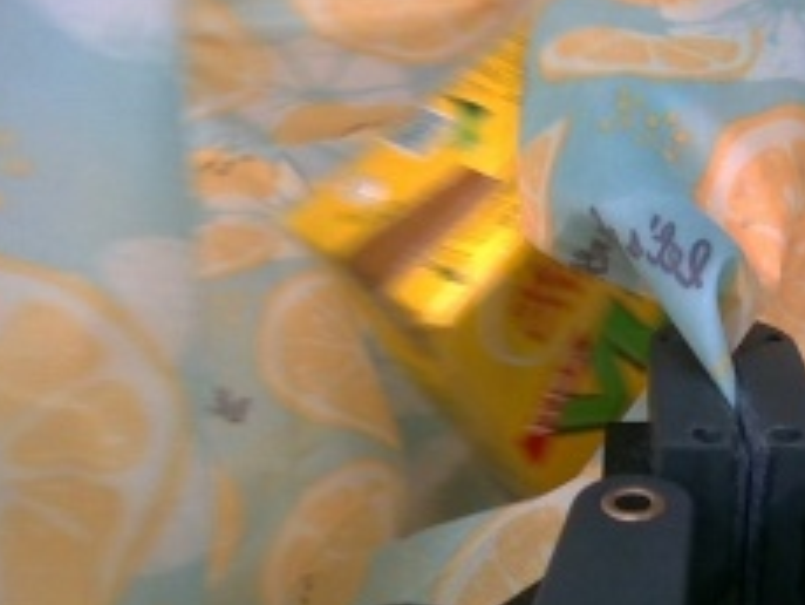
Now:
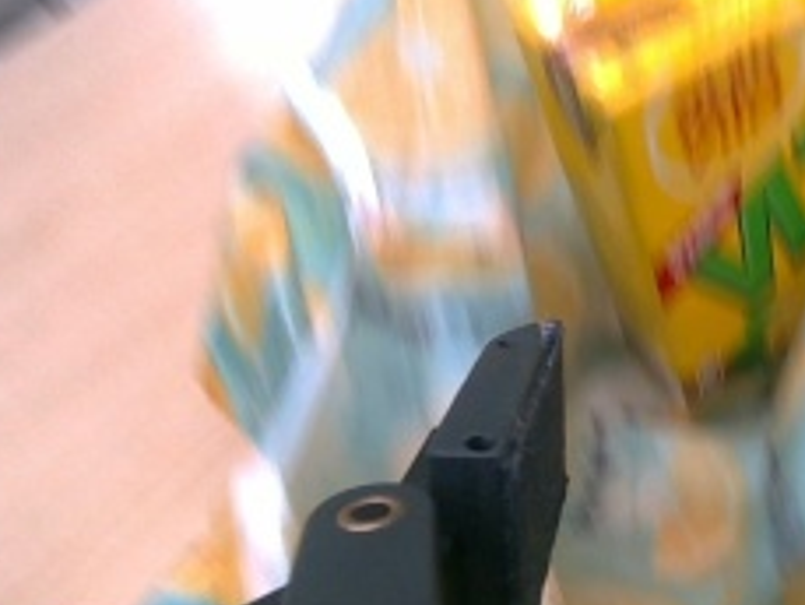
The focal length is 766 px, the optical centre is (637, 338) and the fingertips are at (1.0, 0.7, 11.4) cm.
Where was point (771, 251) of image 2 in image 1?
[622, 379]
